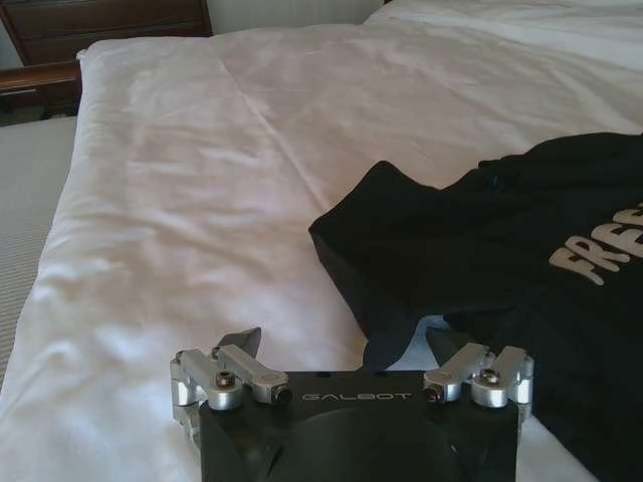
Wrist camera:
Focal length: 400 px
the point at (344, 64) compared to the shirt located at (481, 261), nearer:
the shirt located at (481, 261)
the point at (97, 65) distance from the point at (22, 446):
1137 mm
